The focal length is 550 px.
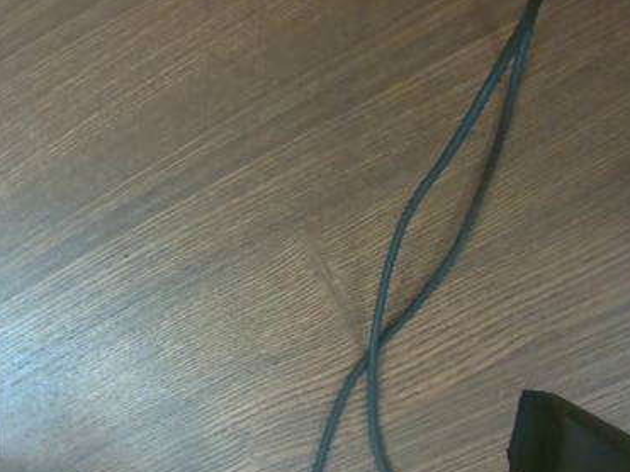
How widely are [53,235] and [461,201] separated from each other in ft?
0.728

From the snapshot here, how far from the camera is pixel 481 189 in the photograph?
10.82 inches

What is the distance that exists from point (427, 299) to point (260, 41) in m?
0.160

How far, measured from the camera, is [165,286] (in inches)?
11.52

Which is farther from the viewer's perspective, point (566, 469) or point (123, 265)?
point (123, 265)

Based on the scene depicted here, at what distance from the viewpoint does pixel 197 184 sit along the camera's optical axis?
29.3cm

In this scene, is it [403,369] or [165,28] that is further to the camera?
[165,28]

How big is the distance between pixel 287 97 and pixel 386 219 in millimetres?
82

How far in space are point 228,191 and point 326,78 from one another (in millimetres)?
78

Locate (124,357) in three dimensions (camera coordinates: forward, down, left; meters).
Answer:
(0.294, 0.066, 0.104)

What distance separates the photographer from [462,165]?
0.909 feet

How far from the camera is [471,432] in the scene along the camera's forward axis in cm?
27.2

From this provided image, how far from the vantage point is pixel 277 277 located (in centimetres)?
28.6

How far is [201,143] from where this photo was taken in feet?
0.962

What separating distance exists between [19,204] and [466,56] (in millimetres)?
258

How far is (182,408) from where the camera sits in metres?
0.289

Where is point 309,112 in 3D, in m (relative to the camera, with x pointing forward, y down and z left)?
(0.287, -0.064, 0.003)

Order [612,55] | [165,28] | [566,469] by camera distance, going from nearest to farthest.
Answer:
[566,469], [612,55], [165,28]

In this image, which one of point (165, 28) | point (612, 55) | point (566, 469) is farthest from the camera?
point (165, 28)

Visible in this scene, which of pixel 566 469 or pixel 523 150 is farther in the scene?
pixel 523 150

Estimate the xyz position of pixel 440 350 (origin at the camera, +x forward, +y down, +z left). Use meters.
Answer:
(0.275, 0.055, -0.060)

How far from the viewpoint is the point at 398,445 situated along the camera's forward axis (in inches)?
10.87

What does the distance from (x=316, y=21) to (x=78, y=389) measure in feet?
0.782
